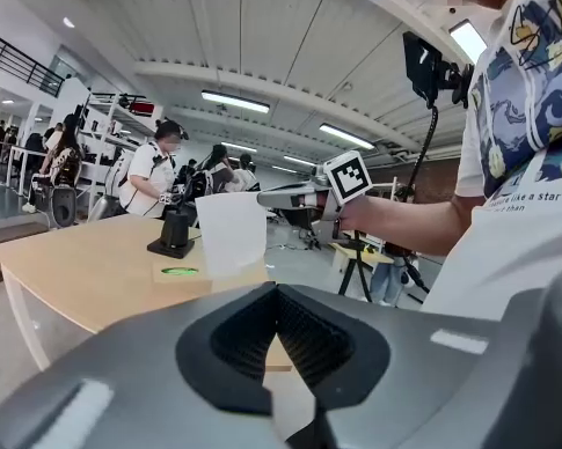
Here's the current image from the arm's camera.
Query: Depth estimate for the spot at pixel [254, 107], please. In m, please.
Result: 2.45 meters.
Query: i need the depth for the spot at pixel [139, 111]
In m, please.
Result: 4.74 meters.
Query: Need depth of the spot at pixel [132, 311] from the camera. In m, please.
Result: 0.35 meters.
